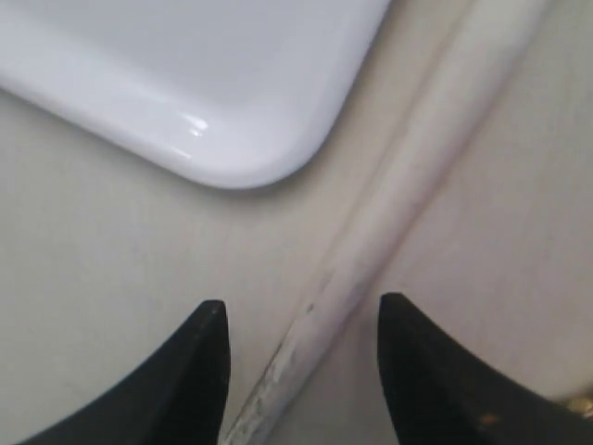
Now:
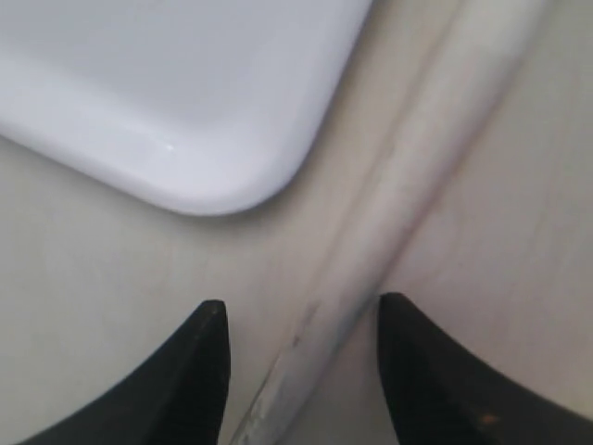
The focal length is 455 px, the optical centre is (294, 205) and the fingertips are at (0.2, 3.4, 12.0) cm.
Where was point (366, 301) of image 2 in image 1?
[377, 272]
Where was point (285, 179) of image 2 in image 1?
[305, 157]
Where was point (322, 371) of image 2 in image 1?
[333, 338]
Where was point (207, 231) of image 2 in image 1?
[229, 203]
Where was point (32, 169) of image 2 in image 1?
[72, 142]
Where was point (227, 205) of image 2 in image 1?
[250, 180]
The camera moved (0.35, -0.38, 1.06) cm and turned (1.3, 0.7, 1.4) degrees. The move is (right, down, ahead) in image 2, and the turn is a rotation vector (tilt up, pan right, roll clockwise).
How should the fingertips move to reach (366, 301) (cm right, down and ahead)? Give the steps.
Match in image 1: (377, 272)
Lens distortion: small
With the camera's turn undone = (377, 272) rotated by (-1.3, -0.7, -1.4) degrees = (373, 280)
Parallax in y = 280 − 301 = -21 px
Pixels from centre = 280 − 205 = 75 px
Depth = (focal length × move down − pixels from centre × move ahead) ÷ parallax = (455 × (-0.38) − 75 × 1.06) ÷ (-21) = (-172.9 − 79.5) ÷ (-21) = -252.4 ÷ (-21) = 12.0 cm
Right of the camera = (x − centre x) × depth ÷ focal length = (366 − 294) × 12.0 ÷ 455 = 1.9 cm
Down from the camera = (y − centre y) × depth ÷ focal length = (301 − 205) × 12.0 ÷ 455 = 2.5 cm
From the fingertips = (right, down, depth) − fingertips = (1.9, 2.5, 12.0) − (0.2, 3.4, 12.0) = (1.7, -0.9, 0.0) cm
Between the fingers? yes
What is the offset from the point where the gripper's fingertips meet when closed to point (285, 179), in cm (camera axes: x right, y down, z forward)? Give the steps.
Match in image 1: (305, 157)
Lens distortion: small
With the camera's turn undone = (305, 157) rotated by (-1.3, -0.7, -1.4) degrees = (298, 167)
Parallax in x = 298 − 285 = 13 px
Pixels from centre = 298 − 294 = 4 px
Depth = (focal length × move right − pixels from centre × move ahead) ÷ parallax = (455 × 0.35 − 4 × 1.06) ÷ 13 = (159.25 − 4.24) ÷ 13 = 155.01 ÷ 13 = 11.9 cm
Right of the camera = (x − centre x) × depth ÷ focal length = (285 − 294) × 11.9 ÷ 455 = -0.2 cm
Down from the camera = (y − centre y) × depth ÷ focal length = (179 − 205) × 11.9 ÷ 455 = -0.7 cm
From the fingertips = (right, down, depth) − fingertips = (-0.2, -0.7, 11.9) − (0.2, 3.4, 12.0) = (-0.4, -4.1, -0.1) cm
Between the fingers? no
